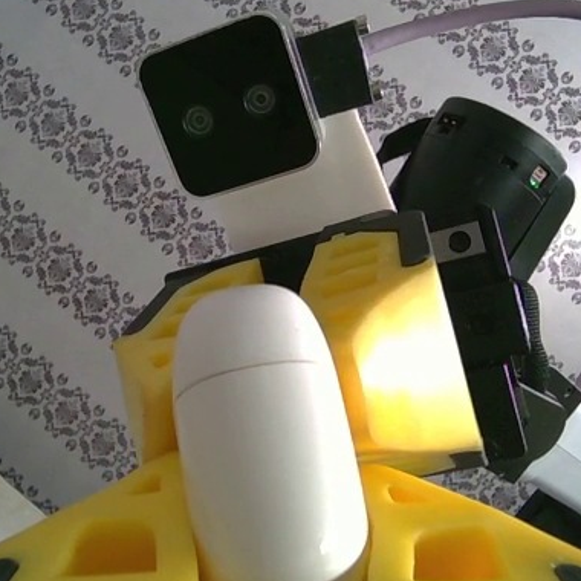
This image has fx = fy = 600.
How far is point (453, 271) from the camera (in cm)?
17.0
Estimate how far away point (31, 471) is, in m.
0.75
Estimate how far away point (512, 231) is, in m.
0.23
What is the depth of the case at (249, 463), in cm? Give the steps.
Actual size ≈ 2.0 cm
Opposite edges: (184, 475), (352, 445)
Apparent size = √((352 − 184)² + (475 − 445)²) = 171 px
Depth = focal length × actual size ÷ apparent size = 600 × 2.0 ÷ 171 = 7.0 cm
